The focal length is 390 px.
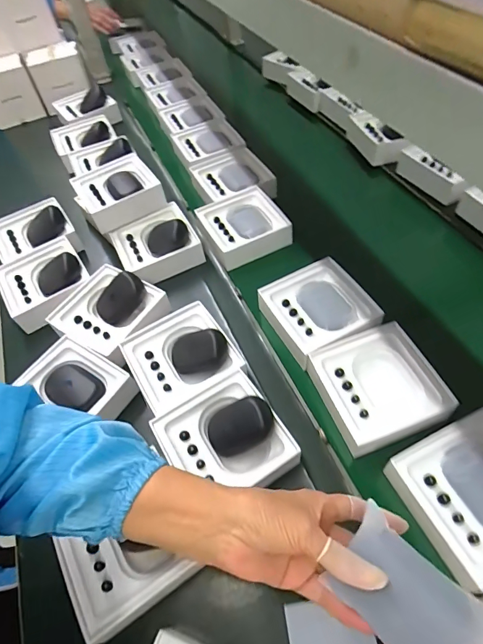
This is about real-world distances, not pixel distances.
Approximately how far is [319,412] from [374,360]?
0.372 feet

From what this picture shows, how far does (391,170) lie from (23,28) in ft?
3.339

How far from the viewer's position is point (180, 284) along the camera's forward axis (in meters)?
0.695

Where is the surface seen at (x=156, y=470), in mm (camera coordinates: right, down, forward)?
(-67, 118, 306)

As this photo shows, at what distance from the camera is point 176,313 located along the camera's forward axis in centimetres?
58.4

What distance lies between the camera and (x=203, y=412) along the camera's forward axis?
0.497m

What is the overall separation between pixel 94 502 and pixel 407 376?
388 millimetres

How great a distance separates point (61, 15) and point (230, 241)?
1.225 metres

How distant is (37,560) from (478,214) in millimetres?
999

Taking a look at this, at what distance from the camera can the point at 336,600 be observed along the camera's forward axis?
290 millimetres

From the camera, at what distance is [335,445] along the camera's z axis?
1.760 ft

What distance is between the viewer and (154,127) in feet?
4.211

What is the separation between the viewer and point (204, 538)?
0.920 ft

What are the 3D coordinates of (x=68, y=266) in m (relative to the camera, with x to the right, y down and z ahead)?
(-0.285, -0.092, 0.639)

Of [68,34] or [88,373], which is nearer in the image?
[88,373]

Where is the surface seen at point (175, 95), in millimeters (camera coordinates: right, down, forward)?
(-178, -611, 1045)

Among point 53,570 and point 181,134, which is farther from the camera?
point 181,134

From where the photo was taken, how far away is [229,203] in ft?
2.443

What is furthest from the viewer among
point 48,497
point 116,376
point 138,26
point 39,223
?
point 138,26

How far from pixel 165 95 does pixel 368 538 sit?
1124 mm

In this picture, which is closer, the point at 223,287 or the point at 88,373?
the point at 88,373

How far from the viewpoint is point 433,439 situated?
1.458ft

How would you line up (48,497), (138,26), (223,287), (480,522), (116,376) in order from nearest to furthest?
(48,497) < (480,522) < (116,376) < (223,287) < (138,26)
